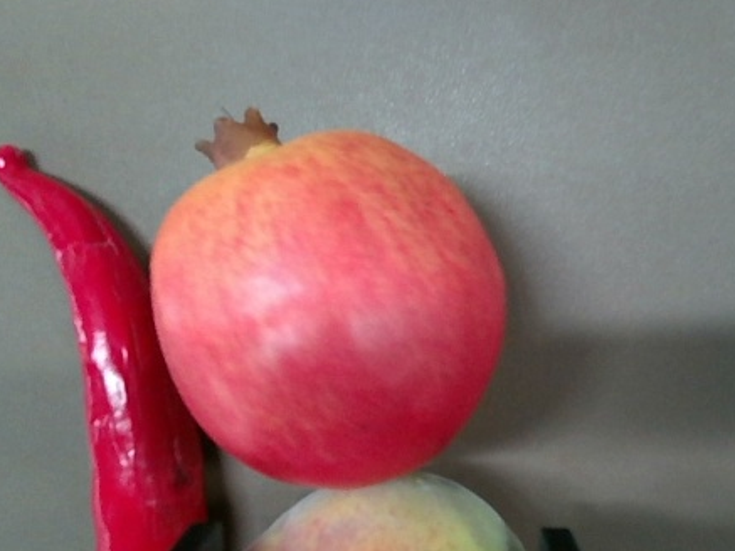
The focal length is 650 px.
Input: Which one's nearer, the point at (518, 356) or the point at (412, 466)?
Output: point at (412, 466)
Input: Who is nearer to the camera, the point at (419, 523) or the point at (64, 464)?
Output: point at (419, 523)
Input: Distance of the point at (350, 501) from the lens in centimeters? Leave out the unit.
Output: 14.3
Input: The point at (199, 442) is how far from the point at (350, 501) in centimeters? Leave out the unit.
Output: 7.8
